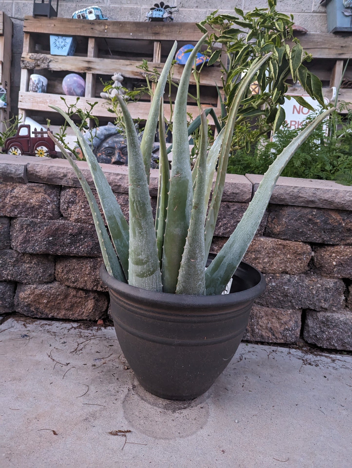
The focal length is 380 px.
Q1. does the camera sit more than 88 cm from the small blue car toy
Return JSON.
A1. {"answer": true}

Q2. does the camera sit more than 100 cm from the garden plant located at <179, 244>
Return JSON.
A2. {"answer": false}

Q3. does the camera sit more than 50 cm from the black plastic nursery pot
Return JSON.
A3. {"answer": true}

Q4. does the camera sit more than 40 cm from the aloe vera leaf located at <178, 184>
Return JSON.
A4. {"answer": true}

